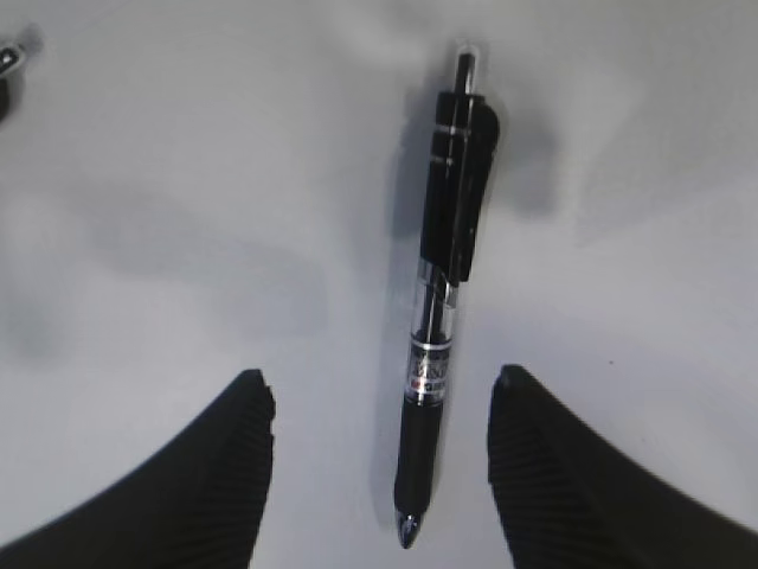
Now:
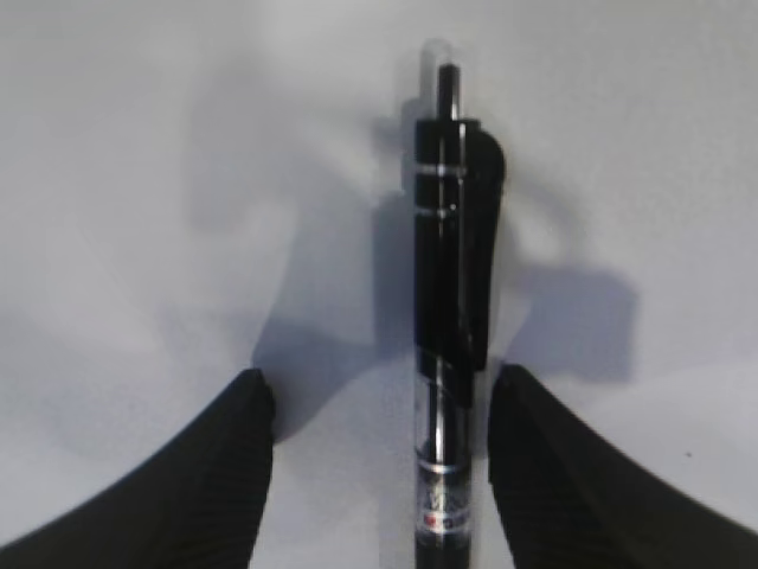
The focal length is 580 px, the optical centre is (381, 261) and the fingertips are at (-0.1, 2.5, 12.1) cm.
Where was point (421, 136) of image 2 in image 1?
[441, 104]
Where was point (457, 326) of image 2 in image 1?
[451, 244]
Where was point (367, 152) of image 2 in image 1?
[399, 111]
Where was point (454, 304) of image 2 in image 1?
[451, 227]
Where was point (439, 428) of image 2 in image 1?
[430, 318]
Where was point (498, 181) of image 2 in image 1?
[493, 142]
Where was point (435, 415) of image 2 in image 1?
[428, 309]
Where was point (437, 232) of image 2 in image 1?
[444, 175]
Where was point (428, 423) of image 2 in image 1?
[422, 314]
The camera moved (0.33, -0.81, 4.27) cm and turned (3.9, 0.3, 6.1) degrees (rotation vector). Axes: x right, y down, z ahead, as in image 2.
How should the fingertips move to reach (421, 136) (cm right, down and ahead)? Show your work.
Match in image 1: (441, 104)
Lens distortion: small
Without the rotation = (441, 104) rotated by (-3.9, -0.3, -6.1) degrees = (422, 140)
Disparity in y = 140 - 136 = 4 px, too small to triangulate
Depth ~ 10.2 cm
Right of the camera = (x - centre x) * depth / focal length = (421 - 381) * 10.2 / 580 = 0.7 cm
Down from the camera = (y - centre y) * depth / focal length = (136 - 261) * 10.2 / 580 = -2.2 cm
From the fingertips = (right, down, depth) - fingertips = (0.7, -2.2, 10.2) - (-0.1, 2.5, 12.1) = (0.8, -4.7, -1.9) cm
Between the fingers? no
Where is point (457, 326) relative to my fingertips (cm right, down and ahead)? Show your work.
Match in image 1: (451, 244)
Lens distortion: small
Without the rotation = (451, 244) rotated by (-3.9, -0.3, -6.1) degrees = (448, 276)
Disparity in y = 276 - 326 = -50 px
Pixels from centre = 276 - 261 = 15 px
Depth = (focal length * move down - pixels from centre * move ahead) / disparity = (580 * (-0.81) - 15 * 4.27) / (-50) = (-469.8 - 64.05) / (-50) = -533.85 / (-50) = 10.7 cm
Right of the camera = (x - centre x) * depth / focal length = (457 - 381) * 10.7 / 580 = 1.4 cm
Down from the camera = (y - centre y) * depth / focal length = (326 - 261) * 10.7 / 580 = 1.2 cm
From the fingertips = (right, down, depth) - fingertips = (1.4, 1.2, 10.7) - (-0.1, 2.5, 12.1) = (1.5, -1.3, -1.4) cm
Between the fingers? no
